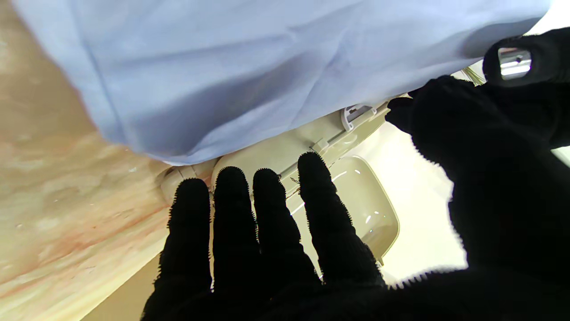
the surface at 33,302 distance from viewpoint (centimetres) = 27
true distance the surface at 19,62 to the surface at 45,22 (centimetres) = 2
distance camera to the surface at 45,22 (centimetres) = 7
